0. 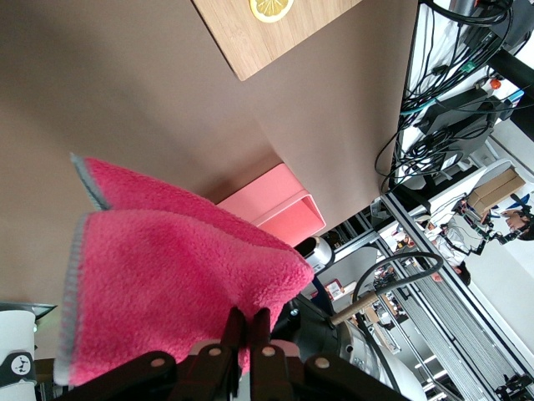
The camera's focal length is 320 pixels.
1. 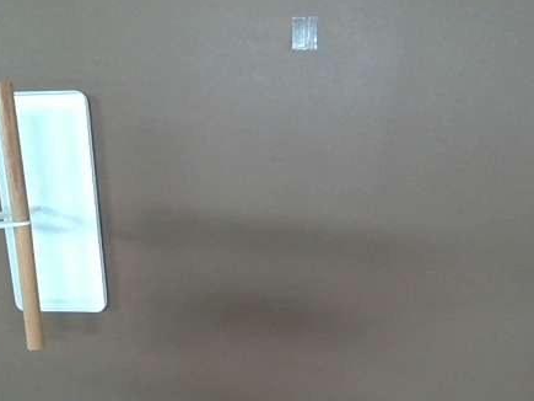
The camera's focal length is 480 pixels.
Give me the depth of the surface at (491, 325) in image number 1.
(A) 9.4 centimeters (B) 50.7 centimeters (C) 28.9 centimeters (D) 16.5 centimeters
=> (B) 50.7 centimeters
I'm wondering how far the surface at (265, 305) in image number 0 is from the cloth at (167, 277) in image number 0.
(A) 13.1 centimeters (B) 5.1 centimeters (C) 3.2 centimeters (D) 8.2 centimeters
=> (B) 5.1 centimeters
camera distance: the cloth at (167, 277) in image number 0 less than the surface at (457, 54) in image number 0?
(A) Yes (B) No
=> (A) Yes
